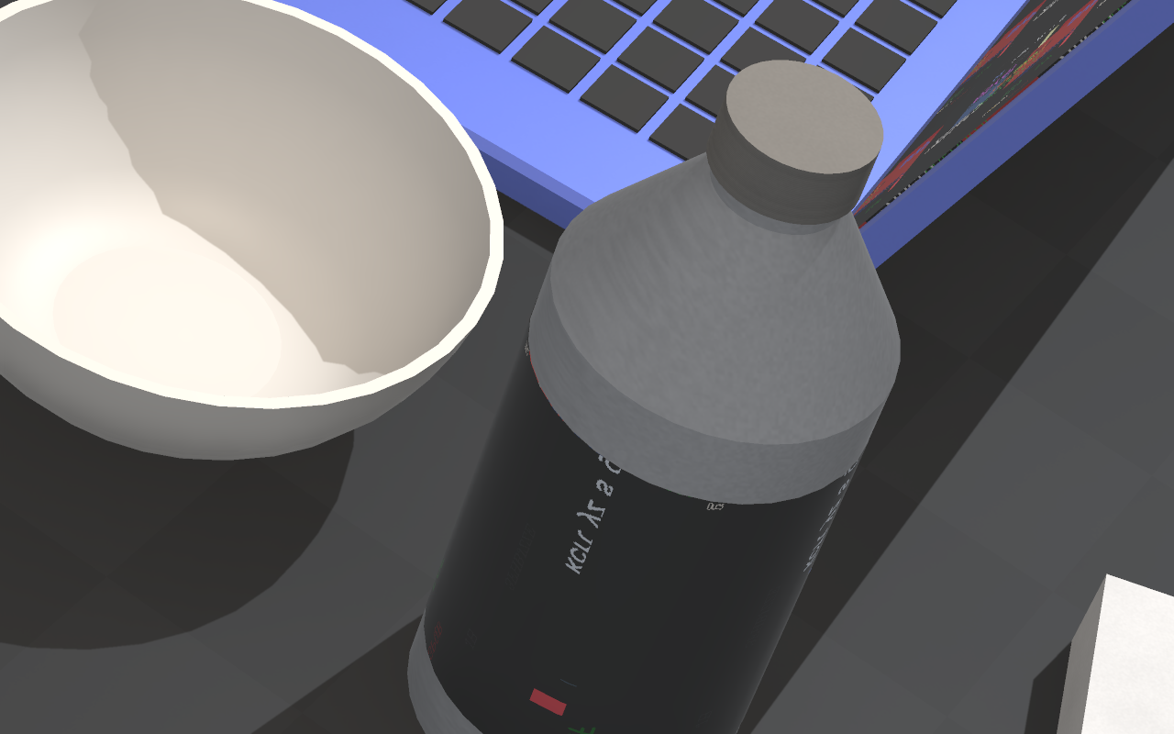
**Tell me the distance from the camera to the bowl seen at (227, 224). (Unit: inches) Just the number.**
38.5

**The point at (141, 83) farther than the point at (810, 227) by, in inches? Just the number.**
6.6

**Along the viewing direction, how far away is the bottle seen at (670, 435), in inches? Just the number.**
31.9

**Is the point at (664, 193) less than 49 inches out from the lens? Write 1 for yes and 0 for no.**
1

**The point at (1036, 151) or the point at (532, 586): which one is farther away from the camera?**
point at (1036, 151)

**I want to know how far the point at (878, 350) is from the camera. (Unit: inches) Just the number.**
32.5

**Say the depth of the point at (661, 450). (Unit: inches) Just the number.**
32.1

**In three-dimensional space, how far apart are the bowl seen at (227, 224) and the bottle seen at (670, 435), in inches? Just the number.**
7.7

